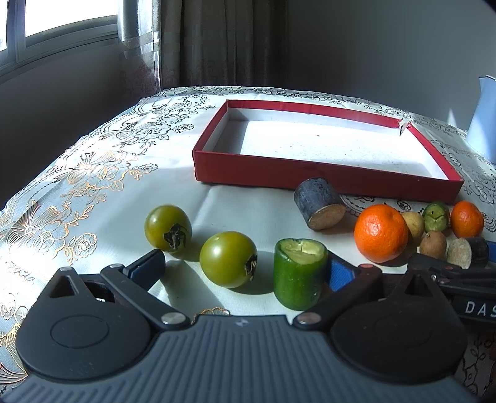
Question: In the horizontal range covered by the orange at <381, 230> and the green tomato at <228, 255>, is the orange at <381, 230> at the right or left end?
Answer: Right.

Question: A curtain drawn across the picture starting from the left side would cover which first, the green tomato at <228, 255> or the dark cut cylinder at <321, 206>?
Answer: The green tomato.

